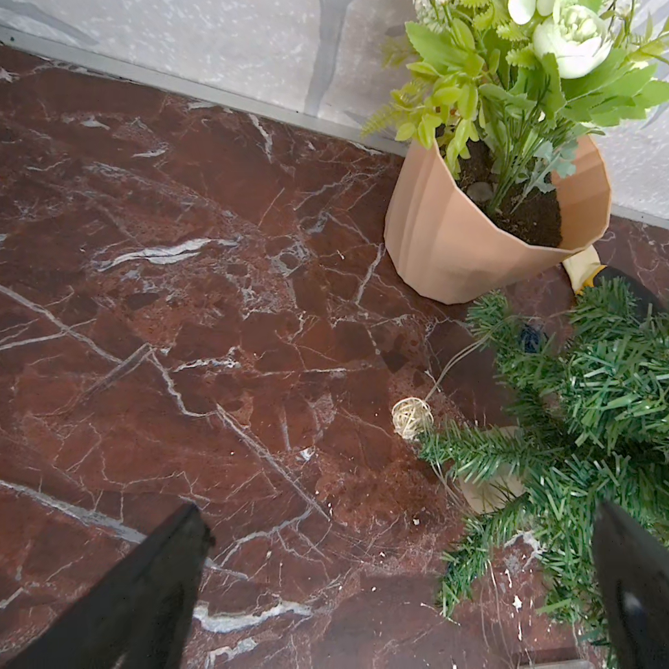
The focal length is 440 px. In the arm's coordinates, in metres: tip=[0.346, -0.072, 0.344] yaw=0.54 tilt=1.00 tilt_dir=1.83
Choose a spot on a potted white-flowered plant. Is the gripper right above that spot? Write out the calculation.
Potted white-flowered plant: at (530, 52)
Where the gripper would land: (241, 521)
Gap right in the image ≈ 0.108 m
Gap up in the image ≈ 0.244 m
Image right, in the arm's axes = (cos(yaw), sin(yaw)) = (cos(0.54), sin(0.54)) = (0.858, 0.514)
Image up, in the arm's axes = (-sin(yaw), cos(yaw)) = (-0.514, 0.858)
Move = gap right × image right + gap up × image up = 0.108 × (0.858, 0.514) + 0.244 × (-0.514, 0.858) = (-0.033, 0.265) m
New position = tip + move = (0.346, -0.072) + (-0.033, 0.265) = (0.313, 0.193) m
Length of the move = √((-0.033)² + 0.265²) = 0.267 m
Lined up (within 0.02 m)? 0.267 ≥ 0.02, so no
